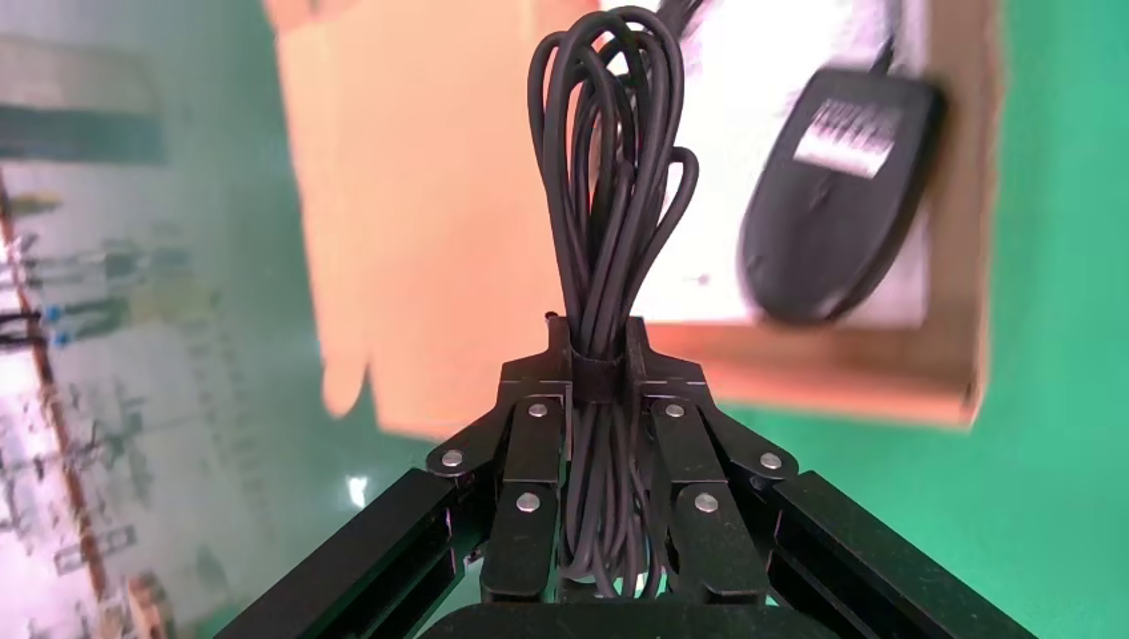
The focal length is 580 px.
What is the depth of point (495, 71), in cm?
33.5
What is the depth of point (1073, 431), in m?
0.22
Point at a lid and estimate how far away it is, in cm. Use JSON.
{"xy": [426, 240], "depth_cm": 40.3}
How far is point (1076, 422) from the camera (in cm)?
21.9
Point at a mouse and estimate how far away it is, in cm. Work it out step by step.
Position in the image: (832, 200)
Endpoints: (781, 323), (890, 74)
Apparent size = √((890 − 781)² + (323 − 74)²) = 272 px
Physical size ≈ 10.5 cm
Distance from the camera = focal length × physical size / apparent size = 580 × 10.5 / 272 = 22.4 cm
